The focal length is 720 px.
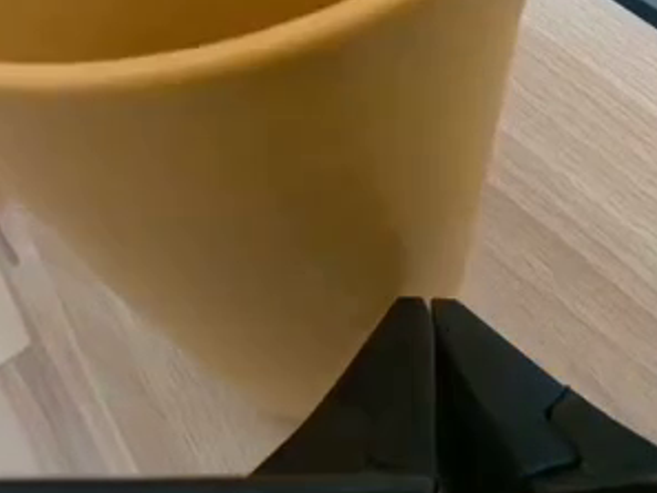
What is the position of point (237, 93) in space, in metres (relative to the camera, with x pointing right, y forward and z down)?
(-0.008, 0.062, -0.013)

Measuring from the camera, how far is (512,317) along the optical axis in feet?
0.571

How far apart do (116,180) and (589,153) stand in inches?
6.11

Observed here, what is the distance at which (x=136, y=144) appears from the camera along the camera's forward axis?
0.222 ft

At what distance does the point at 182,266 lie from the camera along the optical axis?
0.092 m

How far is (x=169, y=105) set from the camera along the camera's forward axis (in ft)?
0.204

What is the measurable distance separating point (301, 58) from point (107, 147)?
21 mm

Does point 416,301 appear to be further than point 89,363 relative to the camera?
No

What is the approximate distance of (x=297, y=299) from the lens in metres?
0.105

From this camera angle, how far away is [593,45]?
21.6cm

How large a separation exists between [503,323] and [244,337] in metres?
0.079

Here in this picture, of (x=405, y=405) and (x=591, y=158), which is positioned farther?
(x=591, y=158)

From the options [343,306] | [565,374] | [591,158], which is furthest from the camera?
[591,158]

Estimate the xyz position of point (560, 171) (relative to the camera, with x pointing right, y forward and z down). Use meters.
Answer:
(0.064, 0.194, -0.021)

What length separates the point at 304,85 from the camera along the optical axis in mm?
64

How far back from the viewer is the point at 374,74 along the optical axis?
6.7 cm

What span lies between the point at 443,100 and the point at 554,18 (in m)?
0.169

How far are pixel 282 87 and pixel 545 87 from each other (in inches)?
6.57

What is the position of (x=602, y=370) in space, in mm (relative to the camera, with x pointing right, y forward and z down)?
(63, 163, 28)

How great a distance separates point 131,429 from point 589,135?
0.777 ft

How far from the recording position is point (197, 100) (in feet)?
0.204

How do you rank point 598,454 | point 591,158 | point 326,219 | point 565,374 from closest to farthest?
point 598,454 → point 326,219 → point 565,374 → point 591,158

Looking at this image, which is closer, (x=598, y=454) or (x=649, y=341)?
(x=598, y=454)
